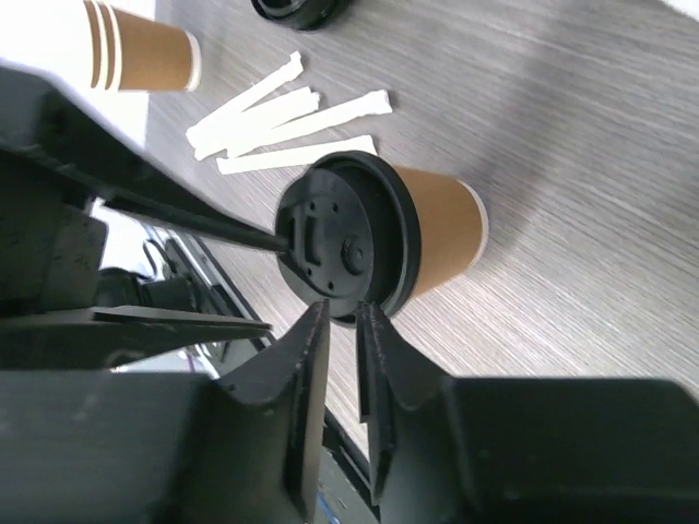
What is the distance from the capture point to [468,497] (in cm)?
3.0

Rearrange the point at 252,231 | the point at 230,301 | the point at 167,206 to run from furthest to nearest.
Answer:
the point at 230,301 > the point at 252,231 > the point at 167,206

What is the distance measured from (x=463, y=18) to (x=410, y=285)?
16.6cm

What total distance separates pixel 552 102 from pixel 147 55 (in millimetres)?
402

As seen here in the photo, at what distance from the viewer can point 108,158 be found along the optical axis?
0.128m

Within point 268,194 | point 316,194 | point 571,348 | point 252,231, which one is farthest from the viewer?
point 268,194

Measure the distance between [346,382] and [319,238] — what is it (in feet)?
0.664

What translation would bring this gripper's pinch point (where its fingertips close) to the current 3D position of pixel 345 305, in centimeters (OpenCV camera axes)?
(0.0, 0.2, 5.2)

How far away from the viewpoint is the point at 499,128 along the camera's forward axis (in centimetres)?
23.9

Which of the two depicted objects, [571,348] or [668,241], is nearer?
[668,241]

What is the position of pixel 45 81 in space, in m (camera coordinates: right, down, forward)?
(-0.076, -0.045, 0.106)

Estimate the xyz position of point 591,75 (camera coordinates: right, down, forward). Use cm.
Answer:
(11.5, -8.9, 20.2)

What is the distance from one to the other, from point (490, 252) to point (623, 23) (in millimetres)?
126

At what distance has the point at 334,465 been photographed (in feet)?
1.335

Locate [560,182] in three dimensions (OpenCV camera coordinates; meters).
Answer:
(0.108, -0.041, 0.219)

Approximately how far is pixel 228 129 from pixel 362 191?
31.6cm

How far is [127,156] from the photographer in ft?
0.444

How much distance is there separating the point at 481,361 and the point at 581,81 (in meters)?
0.167

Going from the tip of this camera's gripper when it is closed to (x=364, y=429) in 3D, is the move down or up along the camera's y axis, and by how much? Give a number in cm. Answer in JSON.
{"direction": "down", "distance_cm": 12.6}

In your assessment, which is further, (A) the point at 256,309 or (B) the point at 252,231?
(A) the point at 256,309

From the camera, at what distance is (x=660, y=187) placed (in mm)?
189

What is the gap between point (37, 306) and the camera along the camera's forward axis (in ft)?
0.461

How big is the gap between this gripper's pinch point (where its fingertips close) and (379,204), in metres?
0.058

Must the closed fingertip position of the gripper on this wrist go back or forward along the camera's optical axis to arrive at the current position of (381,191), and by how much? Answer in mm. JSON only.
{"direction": "forward", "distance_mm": 40}

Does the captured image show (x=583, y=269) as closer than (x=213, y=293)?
Yes

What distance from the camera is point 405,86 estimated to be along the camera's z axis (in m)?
0.281

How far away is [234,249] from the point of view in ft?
1.609
